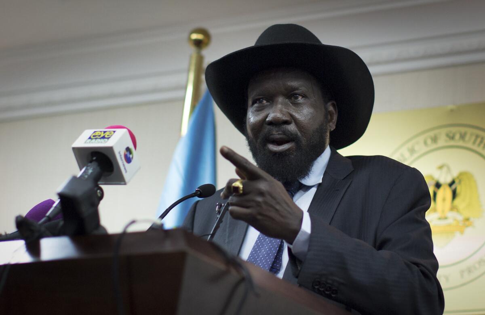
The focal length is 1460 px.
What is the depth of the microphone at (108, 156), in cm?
223.9
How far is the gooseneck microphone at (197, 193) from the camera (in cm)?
243.7
